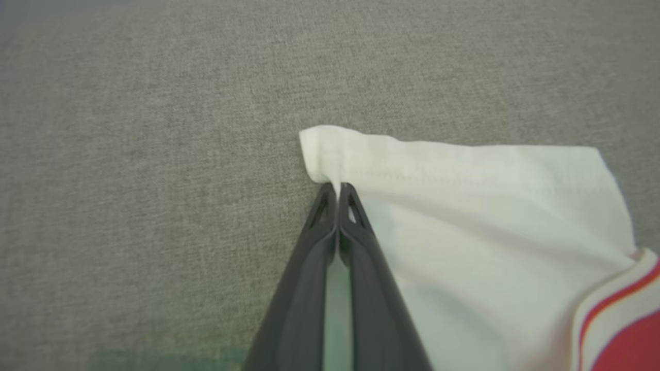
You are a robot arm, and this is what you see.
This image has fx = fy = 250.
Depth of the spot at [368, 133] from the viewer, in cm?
11.1 centimeters.
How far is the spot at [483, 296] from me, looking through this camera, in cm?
9.6 centimeters.
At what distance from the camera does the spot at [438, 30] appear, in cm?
13.3 centimeters.
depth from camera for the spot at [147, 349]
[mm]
83 millimeters.
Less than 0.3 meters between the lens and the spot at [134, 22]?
Yes.
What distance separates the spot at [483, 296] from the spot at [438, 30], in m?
0.131 meters.
